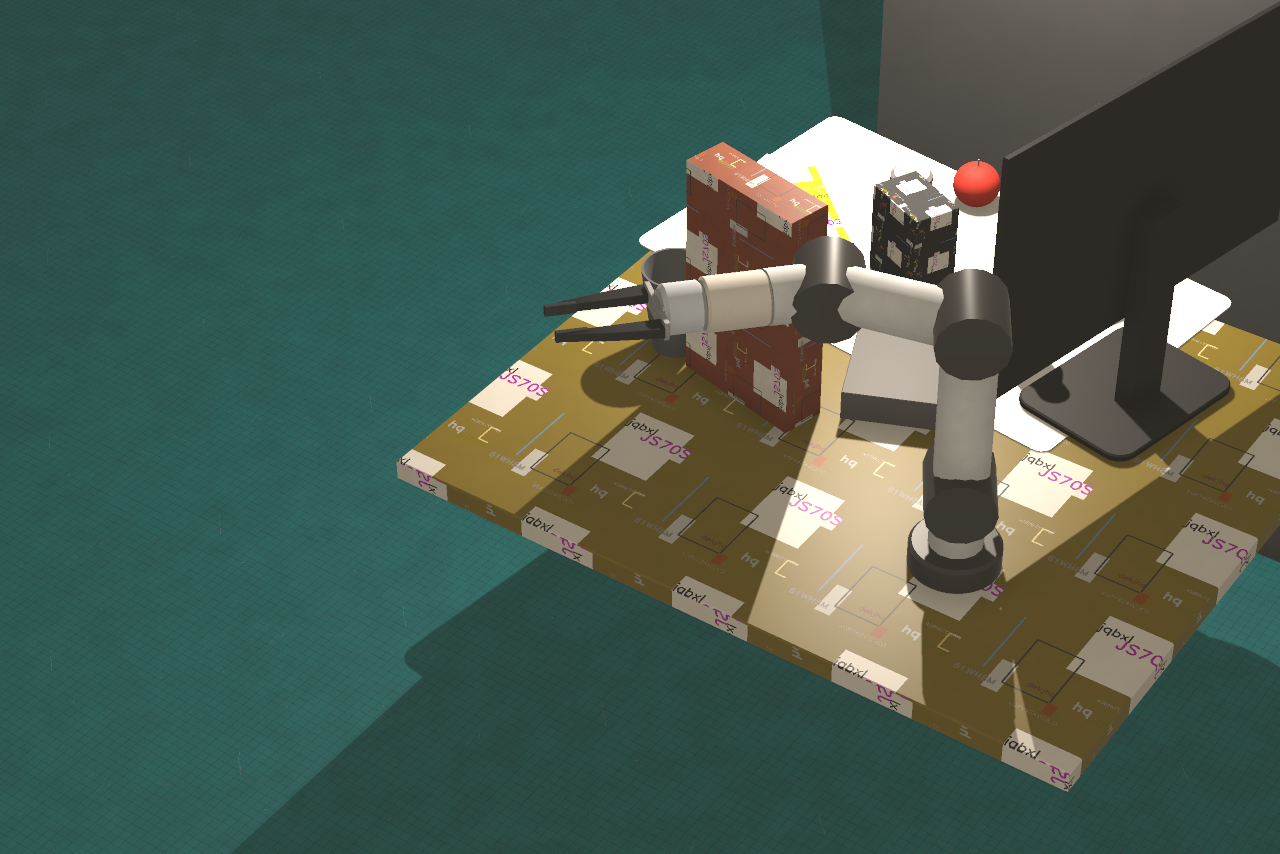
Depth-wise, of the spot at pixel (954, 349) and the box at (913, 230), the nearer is the spot at pixel (954, 349).
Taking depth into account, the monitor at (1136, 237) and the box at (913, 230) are 0.3 metres apart.
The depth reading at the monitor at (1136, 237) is 3.1 metres.
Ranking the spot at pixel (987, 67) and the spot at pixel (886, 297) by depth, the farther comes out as the spot at pixel (987, 67).
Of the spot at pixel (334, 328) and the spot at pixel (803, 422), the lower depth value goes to the spot at pixel (803, 422).
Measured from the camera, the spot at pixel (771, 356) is 3.2 metres away.
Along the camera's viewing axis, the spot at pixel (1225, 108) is 3.1 metres out.
